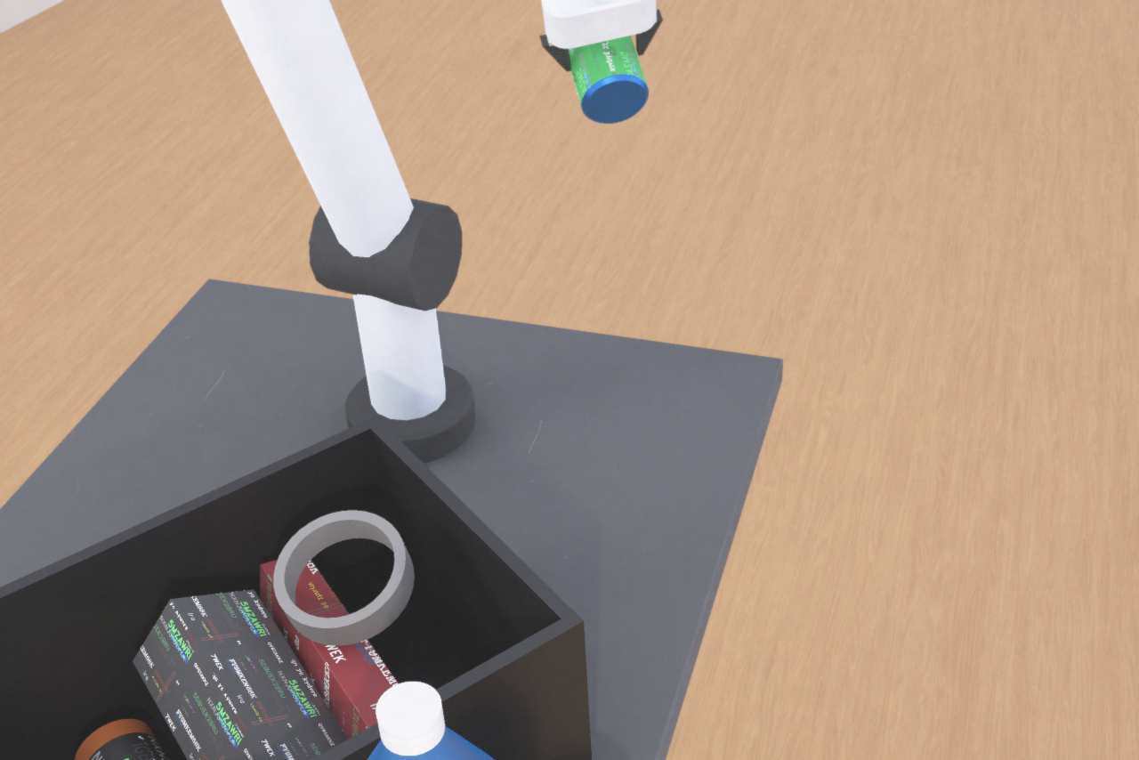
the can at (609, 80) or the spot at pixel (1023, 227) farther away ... the spot at pixel (1023, 227)
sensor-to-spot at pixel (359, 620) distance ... 92 centimeters
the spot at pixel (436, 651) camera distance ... 108 centimeters
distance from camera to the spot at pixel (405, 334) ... 121 centimeters
